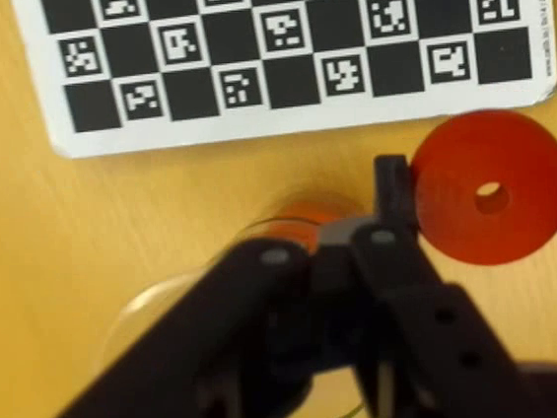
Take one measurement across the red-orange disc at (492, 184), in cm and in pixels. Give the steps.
Actual span: about 3.6 cm
Edges: (483, 111), (502, 264)
Span in pixels = sqrt((502 - 483)^2 + (264 - 111)^2) = 154 px
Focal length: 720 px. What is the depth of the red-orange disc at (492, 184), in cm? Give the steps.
Depth = focal length * actual span / span in pixels = 720 * 3.6 / 154 = 16.8 cm
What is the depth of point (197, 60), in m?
0.276
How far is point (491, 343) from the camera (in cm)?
9.2
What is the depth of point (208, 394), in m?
0.091
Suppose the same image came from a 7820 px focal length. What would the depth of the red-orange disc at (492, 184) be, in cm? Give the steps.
Depth = focal length * actual span / span in pixels = 7820 * 3.6 / 154 = 182.8 cm
